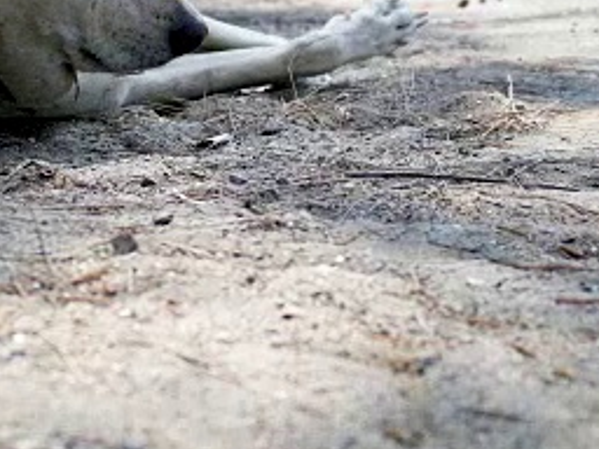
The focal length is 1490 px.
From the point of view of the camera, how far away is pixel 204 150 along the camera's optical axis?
371cm

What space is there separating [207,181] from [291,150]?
45 centimetres

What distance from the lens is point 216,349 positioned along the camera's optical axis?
2098 mm

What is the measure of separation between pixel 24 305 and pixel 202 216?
685mm

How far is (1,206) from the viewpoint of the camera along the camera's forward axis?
9.77ft

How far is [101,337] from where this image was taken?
7.01ft

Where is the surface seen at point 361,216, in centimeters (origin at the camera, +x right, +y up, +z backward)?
(12, 2, -293)

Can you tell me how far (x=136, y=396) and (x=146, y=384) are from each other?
4 cm

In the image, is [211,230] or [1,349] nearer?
[1,349]

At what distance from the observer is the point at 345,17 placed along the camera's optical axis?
490 centimetres

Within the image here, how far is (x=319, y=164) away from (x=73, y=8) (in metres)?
0.75

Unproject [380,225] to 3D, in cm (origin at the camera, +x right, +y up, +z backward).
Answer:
(15, 0, -285)

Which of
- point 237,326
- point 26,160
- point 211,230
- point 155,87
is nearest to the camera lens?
point 237,326

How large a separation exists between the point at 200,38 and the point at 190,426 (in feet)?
6.85

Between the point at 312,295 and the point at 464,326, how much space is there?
249 millimetres

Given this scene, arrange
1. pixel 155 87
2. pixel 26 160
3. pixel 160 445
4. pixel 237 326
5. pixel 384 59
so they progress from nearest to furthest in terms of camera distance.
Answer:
pixel 160 445 < pixel 237 326 < pixel 26 160 < pixel 155 87 < pixel 384 59

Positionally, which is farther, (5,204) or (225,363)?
(5,204)

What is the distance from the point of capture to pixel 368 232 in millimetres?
2795

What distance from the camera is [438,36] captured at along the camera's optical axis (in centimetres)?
645

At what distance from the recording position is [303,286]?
2402mm

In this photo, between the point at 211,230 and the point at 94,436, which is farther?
the point at 211,230

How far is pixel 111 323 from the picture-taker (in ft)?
7.22

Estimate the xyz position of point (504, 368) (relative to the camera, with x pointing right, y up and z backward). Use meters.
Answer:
(0.28, -0.20, -2.09)
